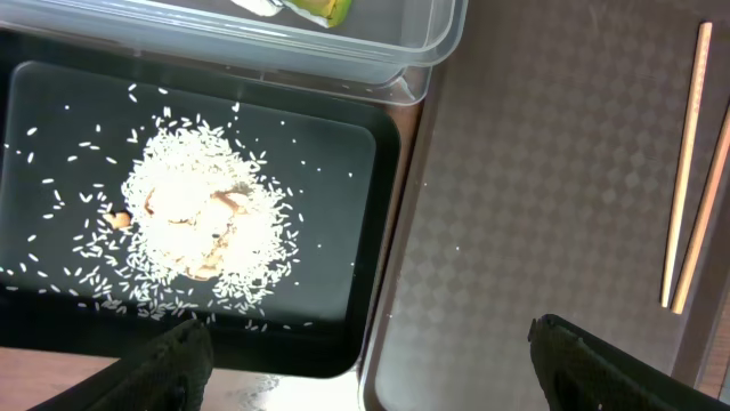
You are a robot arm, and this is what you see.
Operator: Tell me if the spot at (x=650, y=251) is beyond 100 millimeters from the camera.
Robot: Yes
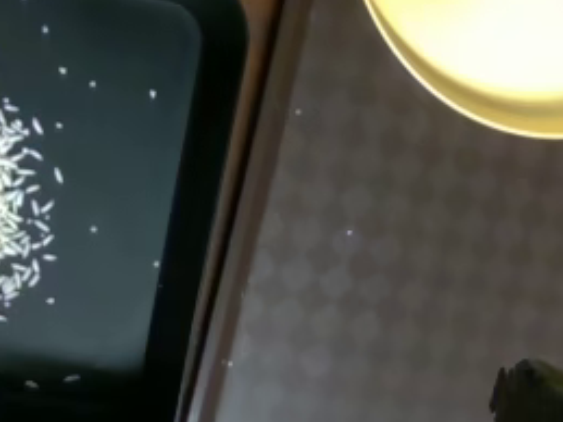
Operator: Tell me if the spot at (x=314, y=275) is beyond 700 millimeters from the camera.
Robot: No
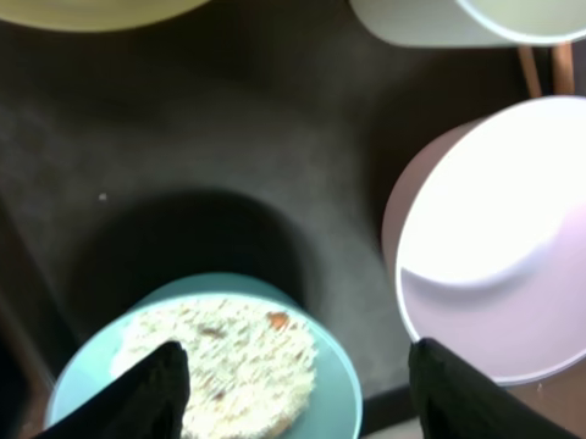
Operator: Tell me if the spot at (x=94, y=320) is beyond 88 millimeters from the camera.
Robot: Yes
